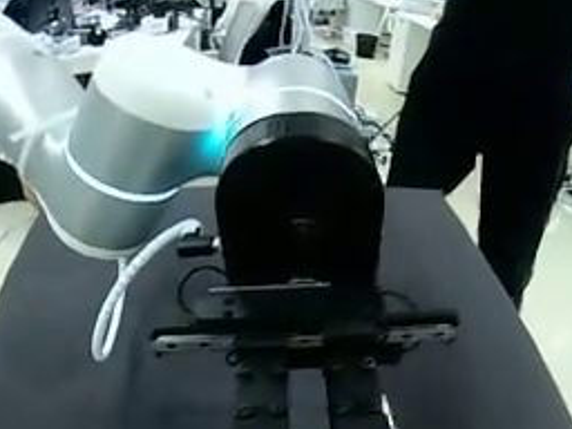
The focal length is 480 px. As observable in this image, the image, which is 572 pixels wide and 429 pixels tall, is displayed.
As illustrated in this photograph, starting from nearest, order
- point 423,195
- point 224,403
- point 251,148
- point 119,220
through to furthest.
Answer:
point 251,148 → point 119,220 → point 224,403 → point 423,195

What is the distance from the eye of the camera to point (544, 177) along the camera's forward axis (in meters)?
1.074

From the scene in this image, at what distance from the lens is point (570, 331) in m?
1.607

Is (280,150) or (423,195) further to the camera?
(423,195)

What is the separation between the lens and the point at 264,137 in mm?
174

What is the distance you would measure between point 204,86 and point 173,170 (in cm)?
6.3

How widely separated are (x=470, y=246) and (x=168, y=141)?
0.500 meters

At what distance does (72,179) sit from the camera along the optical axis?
1.072 feet

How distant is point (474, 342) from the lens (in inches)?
19.57

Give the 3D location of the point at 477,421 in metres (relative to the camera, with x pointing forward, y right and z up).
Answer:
(0.407, 0.190, -0.198)

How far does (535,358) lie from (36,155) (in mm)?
547

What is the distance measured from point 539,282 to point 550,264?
0.637 feet

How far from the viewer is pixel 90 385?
431mm

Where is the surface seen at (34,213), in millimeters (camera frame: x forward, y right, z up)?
(2132, -1245, 62)

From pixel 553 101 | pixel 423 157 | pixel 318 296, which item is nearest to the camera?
pixel 318 296

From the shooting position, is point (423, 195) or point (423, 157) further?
point (423, 157)

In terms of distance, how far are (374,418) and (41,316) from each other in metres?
0.488

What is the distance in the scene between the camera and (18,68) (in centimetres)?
35.0

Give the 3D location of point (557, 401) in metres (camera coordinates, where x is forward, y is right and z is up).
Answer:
(0.424, 0.298, -0.190)

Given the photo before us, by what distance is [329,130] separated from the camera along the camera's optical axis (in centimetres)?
17.9

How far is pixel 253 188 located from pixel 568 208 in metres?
2.882

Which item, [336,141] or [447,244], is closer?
[336,141]

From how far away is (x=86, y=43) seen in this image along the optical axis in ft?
6.676
